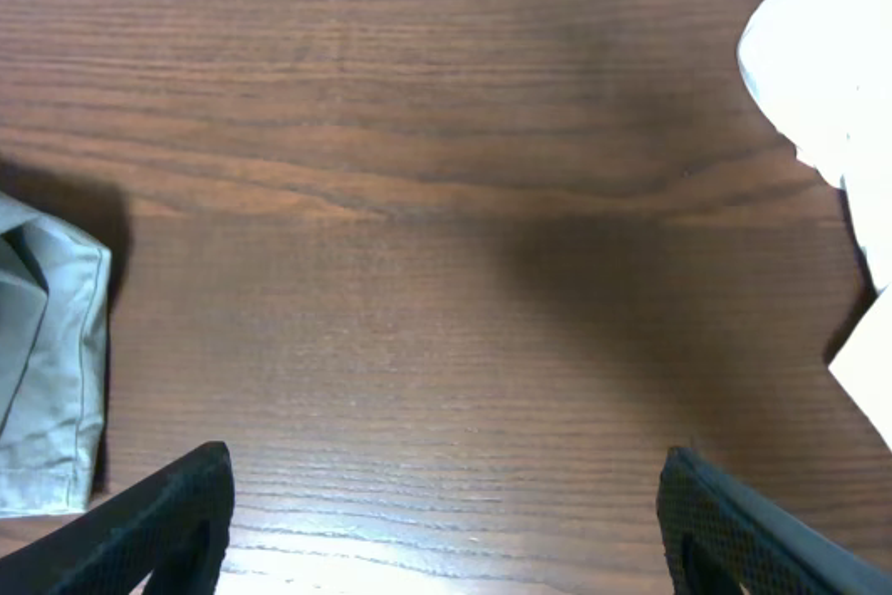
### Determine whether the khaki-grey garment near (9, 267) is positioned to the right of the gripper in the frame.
no

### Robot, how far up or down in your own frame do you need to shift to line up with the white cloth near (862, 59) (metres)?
up by 0.065

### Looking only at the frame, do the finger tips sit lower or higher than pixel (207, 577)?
higher

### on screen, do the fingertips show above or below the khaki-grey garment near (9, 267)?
below

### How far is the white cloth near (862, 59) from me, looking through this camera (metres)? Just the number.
0.263

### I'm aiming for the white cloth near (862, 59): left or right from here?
right

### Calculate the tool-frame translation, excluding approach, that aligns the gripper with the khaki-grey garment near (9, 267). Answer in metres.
left by 0.215, then down by 0.028

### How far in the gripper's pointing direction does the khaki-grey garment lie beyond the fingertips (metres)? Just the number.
0.172

